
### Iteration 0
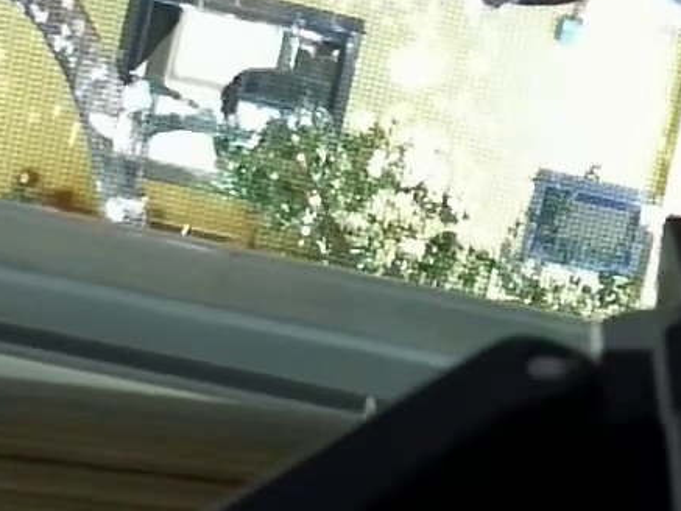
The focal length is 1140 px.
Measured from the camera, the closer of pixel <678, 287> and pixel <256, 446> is pixel <678, 287>.

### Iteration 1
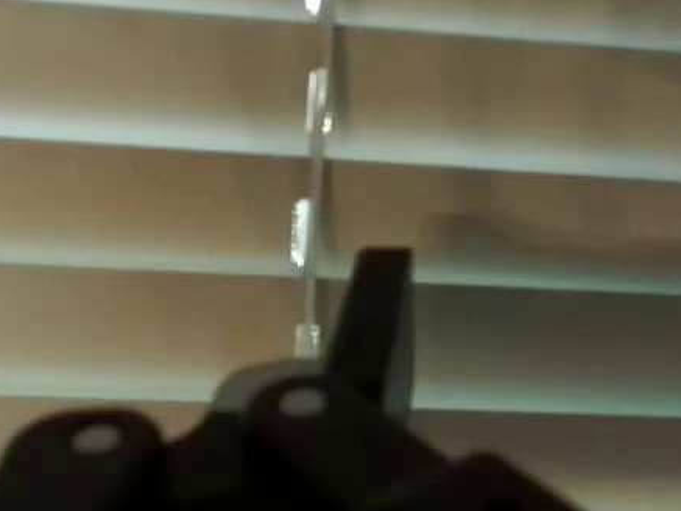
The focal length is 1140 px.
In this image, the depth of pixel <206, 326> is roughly 17.6 centimeters.
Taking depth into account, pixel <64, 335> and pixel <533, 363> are 7.0 centimeters apart.
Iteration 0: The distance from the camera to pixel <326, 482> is 10.4 centimeters.

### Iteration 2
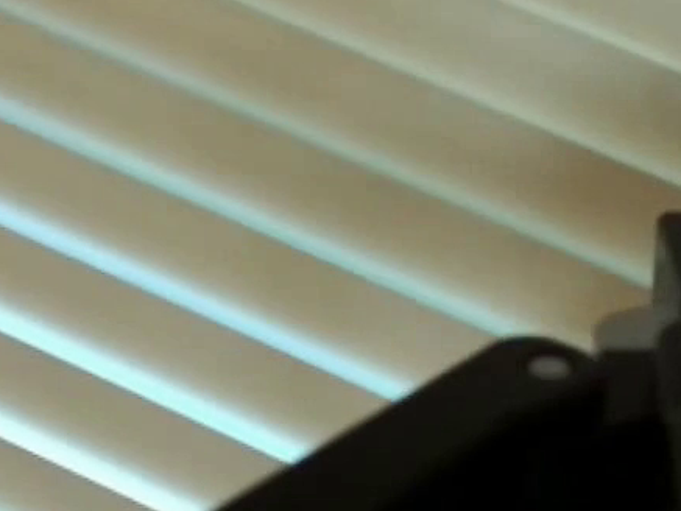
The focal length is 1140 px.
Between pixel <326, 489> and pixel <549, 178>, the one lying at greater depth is pixel <549, 178>.
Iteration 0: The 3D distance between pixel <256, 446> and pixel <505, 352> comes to 8.5 centimeters.

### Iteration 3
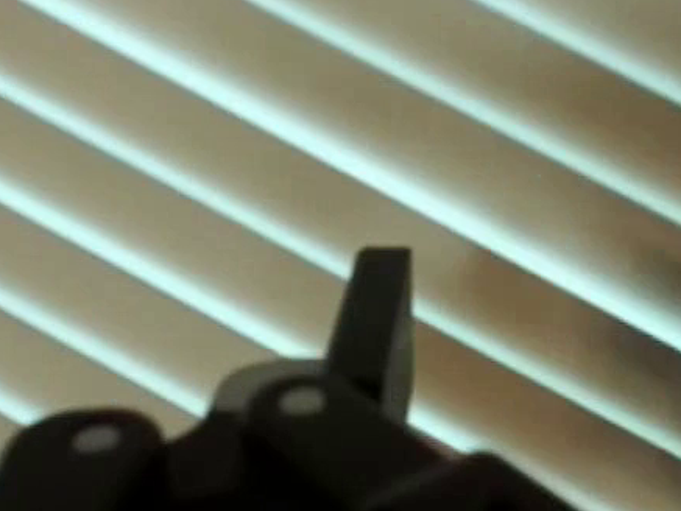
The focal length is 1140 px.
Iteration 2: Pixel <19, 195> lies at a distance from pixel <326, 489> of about 14.6 centimeters.
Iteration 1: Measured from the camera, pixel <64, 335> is 17.6 centimeters away.
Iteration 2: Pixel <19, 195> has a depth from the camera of 23.2 centimeters.
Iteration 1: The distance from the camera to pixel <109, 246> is 17.4 centimeters.
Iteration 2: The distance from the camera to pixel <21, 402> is 23.6 centimeters.
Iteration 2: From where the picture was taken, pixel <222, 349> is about 22.4 centimeters away.
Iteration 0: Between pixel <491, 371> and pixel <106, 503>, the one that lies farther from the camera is pixel <106, 503>.
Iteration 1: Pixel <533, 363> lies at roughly 17.7 centimeters from the camera.
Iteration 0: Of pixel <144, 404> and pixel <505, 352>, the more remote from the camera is pixel <144, 404>.
